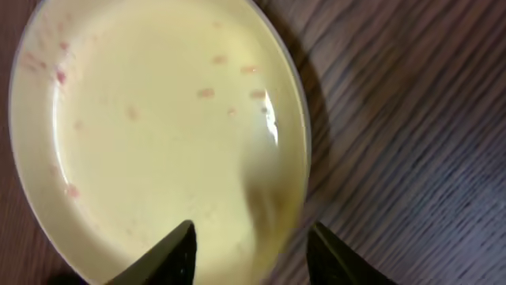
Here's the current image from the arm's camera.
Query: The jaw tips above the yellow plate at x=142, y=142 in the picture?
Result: No.
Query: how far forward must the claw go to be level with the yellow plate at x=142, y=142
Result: 3 in.
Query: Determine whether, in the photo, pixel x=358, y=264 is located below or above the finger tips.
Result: Below.
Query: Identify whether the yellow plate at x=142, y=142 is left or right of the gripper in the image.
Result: Left.
